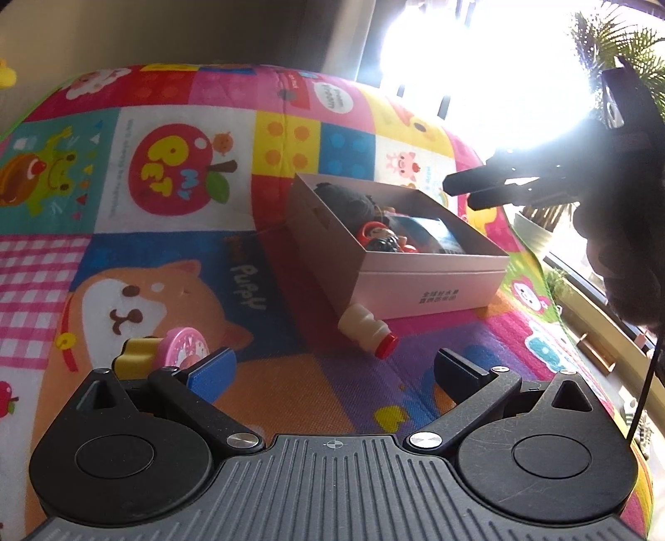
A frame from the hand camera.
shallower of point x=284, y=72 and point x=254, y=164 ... Point x=254, y=164
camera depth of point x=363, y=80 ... 0.691 m
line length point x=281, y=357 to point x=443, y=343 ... 0.148 m
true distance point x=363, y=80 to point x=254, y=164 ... 0.498 m
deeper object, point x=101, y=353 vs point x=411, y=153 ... Point x=411, y=153
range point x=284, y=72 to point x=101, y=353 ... 0.515 m
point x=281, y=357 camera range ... 0.212 m
